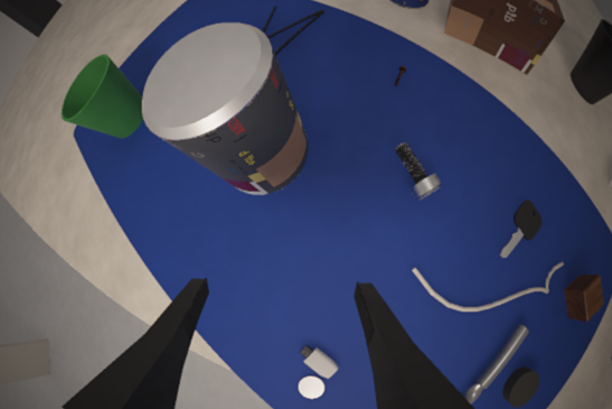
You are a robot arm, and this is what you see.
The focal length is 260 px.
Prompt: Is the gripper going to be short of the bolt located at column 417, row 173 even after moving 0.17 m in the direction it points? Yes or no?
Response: no

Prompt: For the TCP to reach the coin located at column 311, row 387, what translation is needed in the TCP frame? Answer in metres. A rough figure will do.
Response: right by 0.02 m, then down by 0.12 m, then forward by 0.02 m

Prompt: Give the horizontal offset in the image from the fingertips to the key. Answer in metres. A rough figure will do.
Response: right by 0.19 m

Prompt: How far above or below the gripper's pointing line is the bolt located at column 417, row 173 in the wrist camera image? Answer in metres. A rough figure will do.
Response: up by 0.03 m

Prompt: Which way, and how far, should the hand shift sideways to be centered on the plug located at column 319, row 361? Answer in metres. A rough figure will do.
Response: right by 0.03 m

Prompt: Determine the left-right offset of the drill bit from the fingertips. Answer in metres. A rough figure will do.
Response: right by 0.16 m

